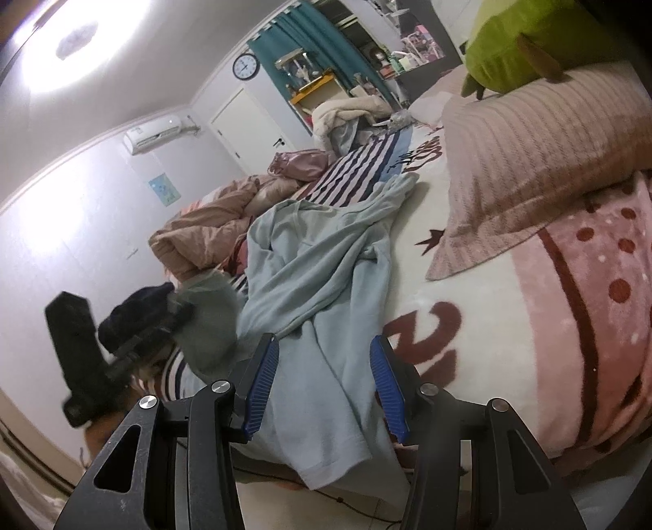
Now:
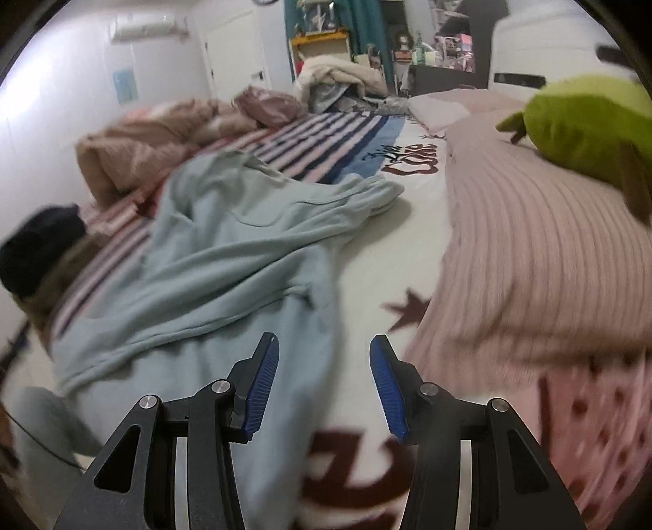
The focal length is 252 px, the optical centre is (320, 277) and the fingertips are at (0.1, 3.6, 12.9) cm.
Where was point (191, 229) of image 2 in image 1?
[278, 256]
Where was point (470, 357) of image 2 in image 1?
[474, 239]
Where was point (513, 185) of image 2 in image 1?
[466, 126]
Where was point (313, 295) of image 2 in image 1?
[375, 250]
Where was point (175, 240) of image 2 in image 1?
[269, 264]
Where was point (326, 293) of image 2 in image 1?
[380, 248]
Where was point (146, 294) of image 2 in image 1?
[267, 300]
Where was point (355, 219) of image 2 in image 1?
[396, 202]
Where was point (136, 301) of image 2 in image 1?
[261, 307]
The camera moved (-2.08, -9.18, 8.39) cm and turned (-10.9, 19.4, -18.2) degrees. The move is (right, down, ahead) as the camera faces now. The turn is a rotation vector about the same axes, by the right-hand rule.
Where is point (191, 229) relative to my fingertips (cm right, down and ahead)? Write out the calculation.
In image 1: (278, 256)
Lens distortion: too large to triangulate
Depth by eye ≈ 26.7 cm
Right of the camera ≈ -15.3 cm
Down from the camera ≈ -5.6 cm
From the fingertips = (right, down, depth) - fingertips = (-15.3, -5.6, 26.7) - (0.1, 3.6, 12.9) = (-15.4, -9.2, 13.8) cm
Between the fingers? no
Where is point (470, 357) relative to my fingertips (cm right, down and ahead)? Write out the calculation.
In image 1: (474, 239)
Lens distortion: too large to triangulate
Depth by eye ≈ 13.6 cm
Right of the camera ≈ 9.7 cm
Down from the camera ≈ 5.2 cm
From the fingertips = (right, down, depth) - fingertips = (9.7, 5.2, 13.6) - (0.1, 3.6, 12.9) = (9.6, 1.6, 0.7) cm
Between the fingers? no
